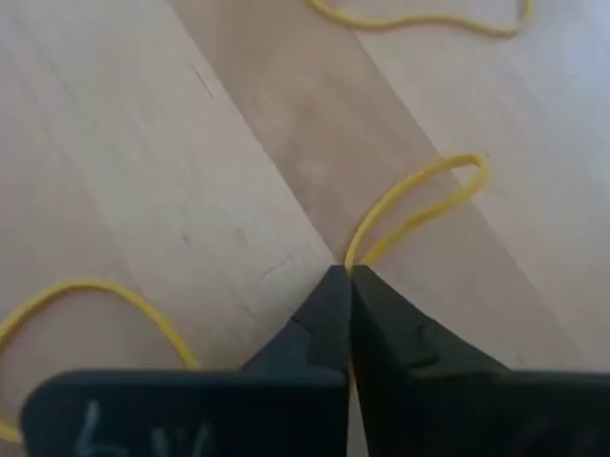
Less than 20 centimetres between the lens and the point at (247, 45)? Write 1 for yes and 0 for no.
1

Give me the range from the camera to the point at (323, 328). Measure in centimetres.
7.3 centimetres

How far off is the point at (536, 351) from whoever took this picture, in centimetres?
10.6 centimetres

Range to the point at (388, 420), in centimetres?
7.1 centimetres

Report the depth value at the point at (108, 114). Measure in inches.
3.6 inches

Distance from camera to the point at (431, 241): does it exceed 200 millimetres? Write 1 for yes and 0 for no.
0

